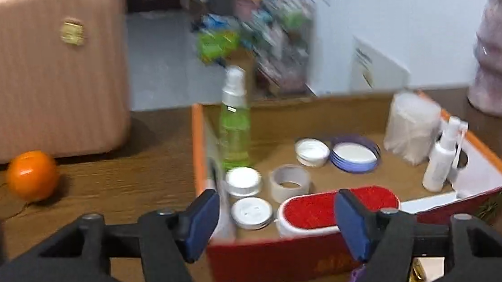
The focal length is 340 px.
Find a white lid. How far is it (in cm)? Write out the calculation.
Position in the image: (312, 151)
Edges: (295, 152), (330, 152)
Size in the image = 330 - 295 = 35 px
Real size ~ 4.5 cm
Distance from the camera = focal length * real size / size in the image = 340 * 4.5 / 35 = 43.7 cm
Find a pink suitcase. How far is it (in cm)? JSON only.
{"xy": [24, 64], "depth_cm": 31.1}
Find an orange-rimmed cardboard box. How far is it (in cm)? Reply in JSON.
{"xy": [485, 155], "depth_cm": 34.8}
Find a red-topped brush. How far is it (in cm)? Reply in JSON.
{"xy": [325, 209], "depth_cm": 32.1}
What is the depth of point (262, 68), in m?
2.270
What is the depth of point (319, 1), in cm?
192.3
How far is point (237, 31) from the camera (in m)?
2.698
